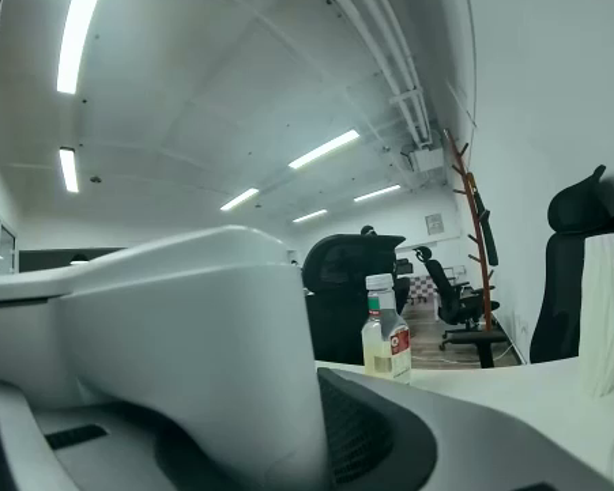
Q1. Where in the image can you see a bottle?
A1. (387, 333)

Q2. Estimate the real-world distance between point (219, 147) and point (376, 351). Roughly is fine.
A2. Around 4.3 meters, point to point.

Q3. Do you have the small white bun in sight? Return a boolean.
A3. False

